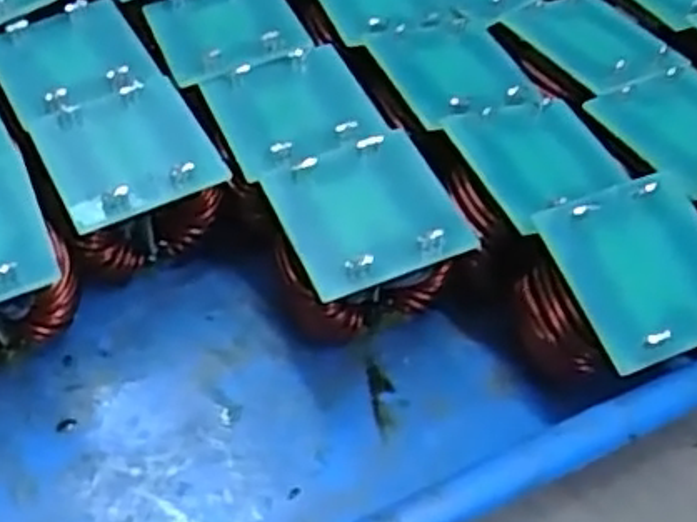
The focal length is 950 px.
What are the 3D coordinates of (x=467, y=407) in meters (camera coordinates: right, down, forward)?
(0.034, 0.042, 0.272)

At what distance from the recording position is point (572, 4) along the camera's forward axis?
0.334 metres

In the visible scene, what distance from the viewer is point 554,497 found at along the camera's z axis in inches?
10.15

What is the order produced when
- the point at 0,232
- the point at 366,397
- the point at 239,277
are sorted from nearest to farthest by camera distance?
1. the point at 0,232
2. the point at 366,397
3. the point at 239,277

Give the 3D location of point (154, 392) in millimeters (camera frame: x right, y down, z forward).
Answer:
(-55, 37, 268)

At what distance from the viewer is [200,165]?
263mm

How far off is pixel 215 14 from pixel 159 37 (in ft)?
0.072

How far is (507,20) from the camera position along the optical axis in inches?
12.79

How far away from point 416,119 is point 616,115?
0.063m

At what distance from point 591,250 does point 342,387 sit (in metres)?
0.079

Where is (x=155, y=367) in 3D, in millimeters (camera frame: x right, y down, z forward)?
(-56, 31, 274)

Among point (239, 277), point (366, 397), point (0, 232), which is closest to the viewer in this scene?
point (0, 232)

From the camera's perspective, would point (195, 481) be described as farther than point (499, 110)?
No

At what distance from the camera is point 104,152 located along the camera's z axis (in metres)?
0.267

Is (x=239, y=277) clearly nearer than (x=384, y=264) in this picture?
No

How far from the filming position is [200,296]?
29.4cm

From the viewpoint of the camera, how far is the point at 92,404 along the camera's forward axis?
10.33 inches

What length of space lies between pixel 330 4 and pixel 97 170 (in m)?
0.108

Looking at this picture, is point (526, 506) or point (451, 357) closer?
point (526, 506)

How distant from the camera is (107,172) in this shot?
26.2cm

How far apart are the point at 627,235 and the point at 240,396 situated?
11.4cm

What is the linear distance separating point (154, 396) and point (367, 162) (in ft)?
0.294

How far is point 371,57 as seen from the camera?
1.001 feet
